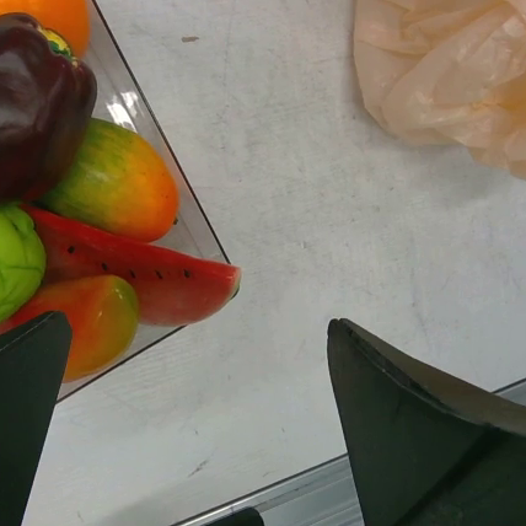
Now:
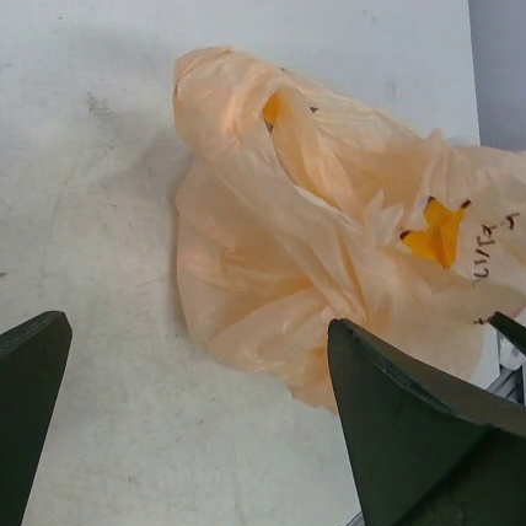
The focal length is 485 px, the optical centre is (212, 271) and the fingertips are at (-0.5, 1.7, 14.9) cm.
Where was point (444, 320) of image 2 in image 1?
out of view
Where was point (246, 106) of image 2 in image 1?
out of view
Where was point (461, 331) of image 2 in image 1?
out of view
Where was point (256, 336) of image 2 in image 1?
[430, 76]
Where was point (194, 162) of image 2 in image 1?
out of view
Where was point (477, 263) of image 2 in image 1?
out of view
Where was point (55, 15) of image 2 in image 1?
out of view
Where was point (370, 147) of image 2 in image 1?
out of view
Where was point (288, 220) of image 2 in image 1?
out of view
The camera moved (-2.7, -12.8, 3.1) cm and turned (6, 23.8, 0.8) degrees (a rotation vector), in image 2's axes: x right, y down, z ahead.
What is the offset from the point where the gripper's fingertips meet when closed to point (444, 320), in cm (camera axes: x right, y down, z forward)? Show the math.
Same point in image 1: out of view, so can't triangulate
Depth ≈ 26.9 cm
Right of the camera = (x − centre x) × depth ÷ focal length = (444 − 212) × 26.9 ÷ 485 = 12.9 cm
Down from the camera = (y − centre y) × depth ÷ focal length = (320 − 271) × 26.9 ÷ 485 = 2.7 cm
Offset = (right, down, depth) − fingertips = (12.9, 2.7, 26.9) − (-0.5, 1.7, 14.9) = (13.4, 1.0, 12.0) cm
Between the fingers? no
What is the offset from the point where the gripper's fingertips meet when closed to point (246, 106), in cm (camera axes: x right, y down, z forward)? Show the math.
Same point in image 1: out of view, so can't triangulate
Depth ≈ 20.8 cm
Right of the camera = (x − centre x) × depth ÷ focal length = (246 − 212) × 20.8 ÷ 485 = 1.5 cm
Down from the camera = (y − centre y) × depth ÷ focal length = (106 − 271) × 20.8 ÷ 485 = -7.1 cm
Offset = (right, down, depth) − fingertips = (1.5, -7.1, 20.8) − (-0.5, 1.7, 14.9) = (2.0, -8.8, 5.9) cm
Between the fingers? no
